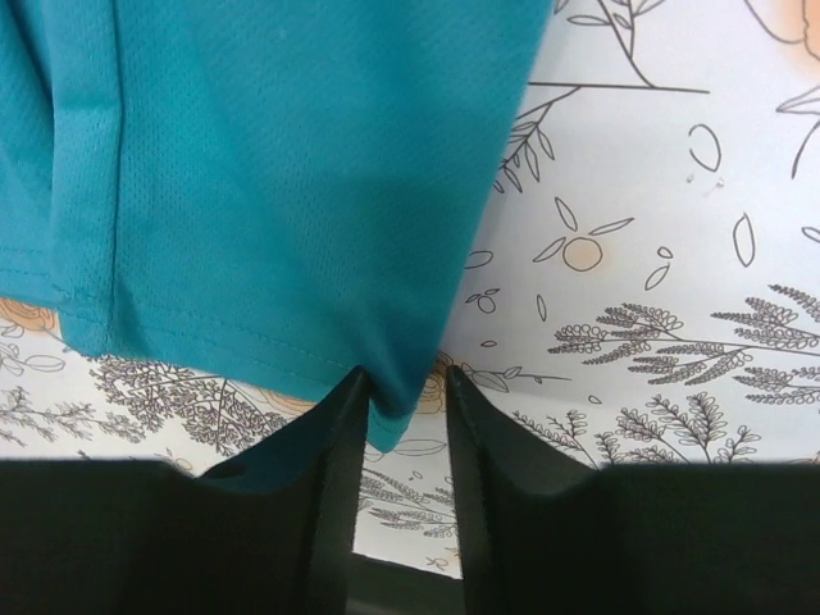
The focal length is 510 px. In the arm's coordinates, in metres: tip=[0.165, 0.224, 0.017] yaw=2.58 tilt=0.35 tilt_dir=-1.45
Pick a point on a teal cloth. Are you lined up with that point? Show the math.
Teal cloth: pixel (246, 182)
Where the gripper would land: (405, 377)
Gap right in the picture ≈ -0.042 m
Gap up in the picture ≈ 0.055 m
Picture right, in the arm's axes = (cos(yaw), sin(yaw)) = (cos(2.58), sin(2.58)) = (-0.846, 0.533)
Picture up, in the arm's axes = (-sin(yaw), cos(yaw)) = (-0.533, -0.846)
Move = gap right × picture right + gap up × picture up = -0.042 × (-0.846, 0.533) + 0.055 × (-0.533, -0.846) = (0.006, -0.069) m
Goal = tip + move = (0.165, 0.224) + (0.006, -0.069) = (0.171, 0.155) m
Distance to move = √(0.006² + (-0.069)²) = 0.069 m
Lined up (within 0.02 m)? 0.069 ≥ 0.02, so no
